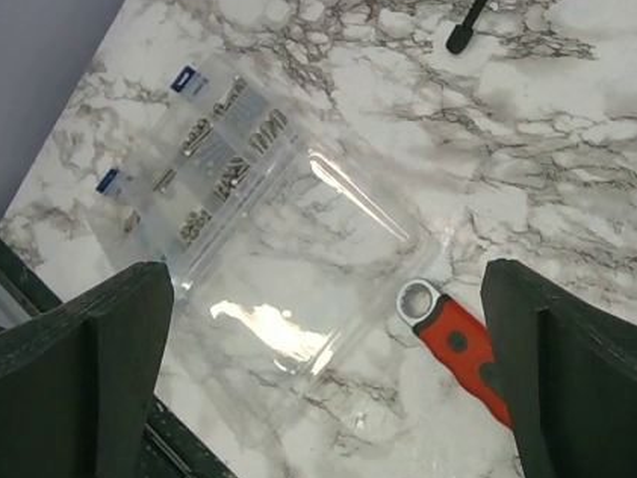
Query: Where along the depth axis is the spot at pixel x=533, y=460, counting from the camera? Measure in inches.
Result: roughly 4.4 inches
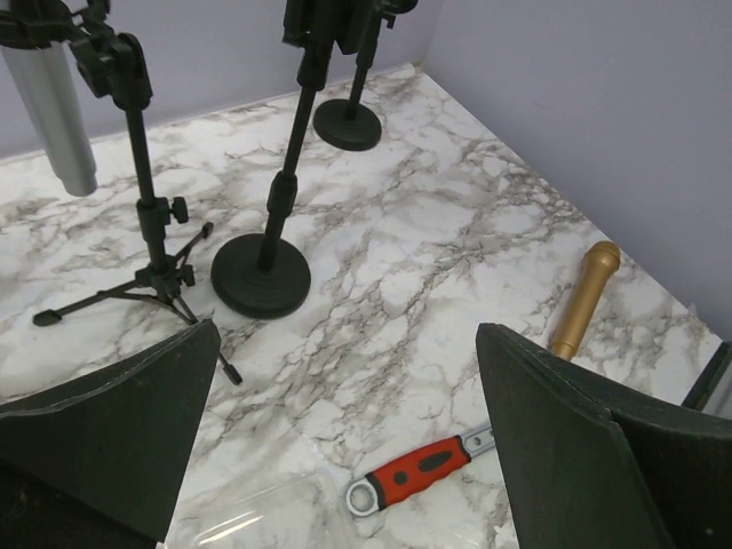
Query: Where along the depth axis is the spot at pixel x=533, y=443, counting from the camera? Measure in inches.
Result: roughly 4.0 inches
